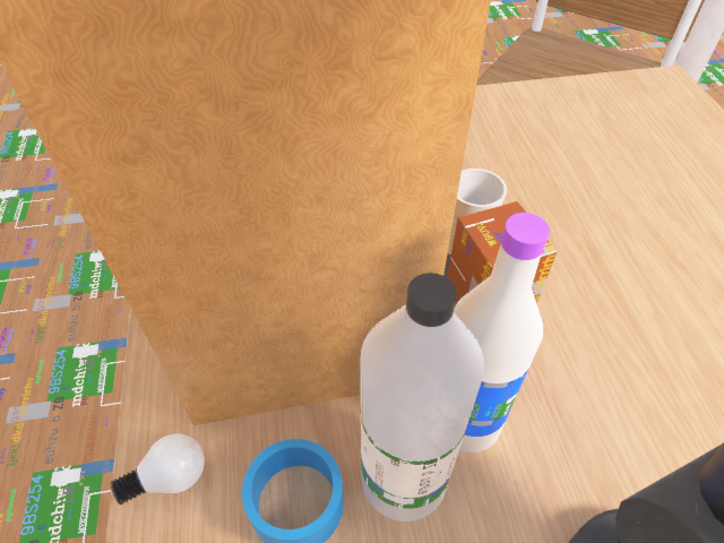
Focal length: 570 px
The depth of the bottle at 503,327 is 17.5 in.
In camera coordinates, the bulb at 163,470 has a depth of 21.2 in.
Relative to the camera, point 143,347 sits at a depth of 26.9 in.
The camera is separated from point 287,534 by 19.9 in.
Judging by eye, point 139,476 is 21.4 in from the camera.
Point 508,258 sits 15.9 in from the camera.
The estimated depth of point 467,241 from the camera is 21.1 in.
